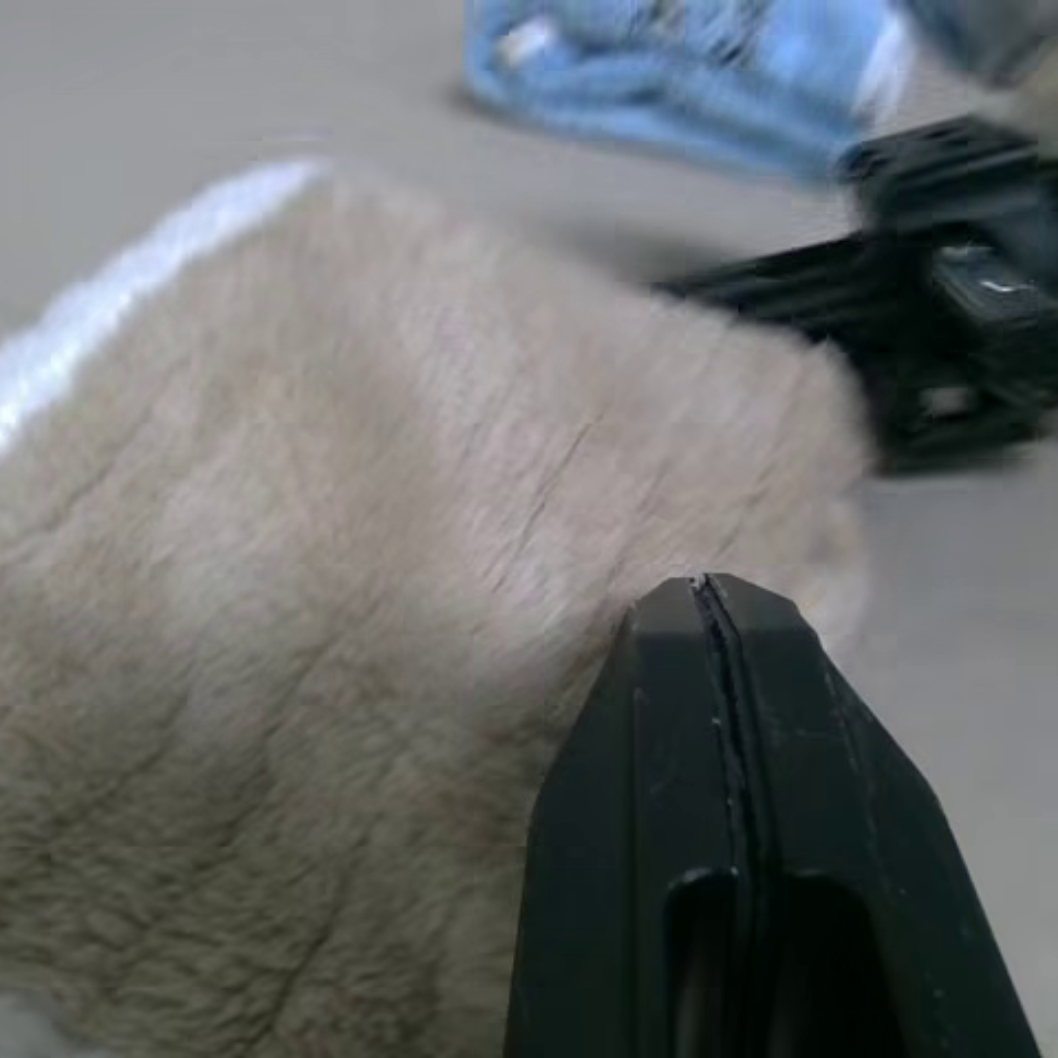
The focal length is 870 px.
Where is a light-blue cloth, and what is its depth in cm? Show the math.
Pixel: (660, 76)
Edges: (466, 90), (900, 90)
Span in the image = 900 − 466 = 434 px
True span ≈ 15.5 cm
Depth = focal length × true span ÷ span in the image = 870 × 15.5 ÷ 434 = 31.1 cm
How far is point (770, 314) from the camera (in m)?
0.143
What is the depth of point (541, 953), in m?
0.056
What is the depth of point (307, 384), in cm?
11.2
